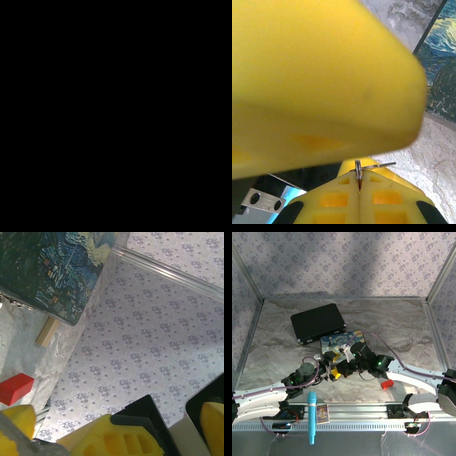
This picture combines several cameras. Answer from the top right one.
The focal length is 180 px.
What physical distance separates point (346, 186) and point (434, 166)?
0.171 m

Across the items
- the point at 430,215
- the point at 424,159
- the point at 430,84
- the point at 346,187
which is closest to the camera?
the point at 430,215

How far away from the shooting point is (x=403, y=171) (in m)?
0.228

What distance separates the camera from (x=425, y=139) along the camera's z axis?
22.0cm

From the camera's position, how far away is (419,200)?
62 millimetres

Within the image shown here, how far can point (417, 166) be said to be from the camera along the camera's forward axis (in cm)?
21.7

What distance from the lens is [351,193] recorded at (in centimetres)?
6.9

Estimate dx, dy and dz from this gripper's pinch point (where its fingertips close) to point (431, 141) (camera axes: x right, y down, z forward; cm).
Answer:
(9.9, 0.1, 12.1)

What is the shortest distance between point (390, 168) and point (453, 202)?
3.11 inches

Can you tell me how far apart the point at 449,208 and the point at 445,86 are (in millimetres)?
136

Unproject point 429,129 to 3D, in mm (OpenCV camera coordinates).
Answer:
(107, 21, 220)

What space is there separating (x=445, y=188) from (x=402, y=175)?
5.1 cm

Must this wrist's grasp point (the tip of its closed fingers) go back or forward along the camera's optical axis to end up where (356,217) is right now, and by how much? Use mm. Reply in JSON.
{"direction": "back", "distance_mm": 36}

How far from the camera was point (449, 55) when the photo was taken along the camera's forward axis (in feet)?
0.471

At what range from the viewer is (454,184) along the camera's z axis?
18.9 centimetres

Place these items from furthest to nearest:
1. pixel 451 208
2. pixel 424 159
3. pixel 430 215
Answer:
pixel 424 159, pixel 451 208, pixel 430 215

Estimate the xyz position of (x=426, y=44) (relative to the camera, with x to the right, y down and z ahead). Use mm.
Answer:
(74, -60, 158)

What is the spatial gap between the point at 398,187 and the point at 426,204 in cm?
1.3

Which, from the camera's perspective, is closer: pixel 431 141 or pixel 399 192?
pixel 399 192

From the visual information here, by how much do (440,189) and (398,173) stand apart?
0.052 m

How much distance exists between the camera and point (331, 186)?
0.076 meters

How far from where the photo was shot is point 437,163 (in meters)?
0.205

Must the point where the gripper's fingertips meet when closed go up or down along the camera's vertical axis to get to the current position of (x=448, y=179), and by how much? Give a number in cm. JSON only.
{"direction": "down", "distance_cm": 3.9}

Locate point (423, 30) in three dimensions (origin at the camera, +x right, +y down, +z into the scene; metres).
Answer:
(0.116, -0.120, 0.257)

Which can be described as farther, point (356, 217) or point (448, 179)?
point (448, 179)

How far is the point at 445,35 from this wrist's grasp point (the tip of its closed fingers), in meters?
0.140

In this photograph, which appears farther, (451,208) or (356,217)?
(451,208)
